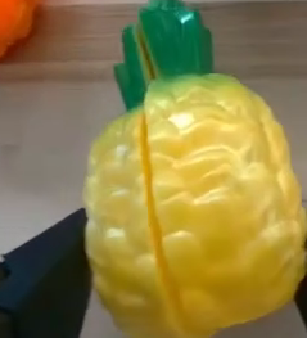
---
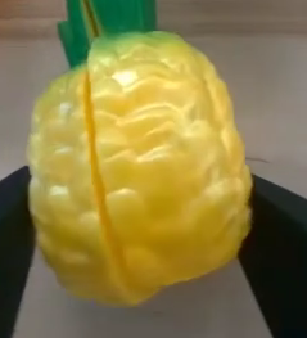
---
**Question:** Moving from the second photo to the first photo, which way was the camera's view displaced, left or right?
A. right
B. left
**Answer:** B

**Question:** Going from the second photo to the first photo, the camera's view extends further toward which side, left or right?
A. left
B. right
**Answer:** A

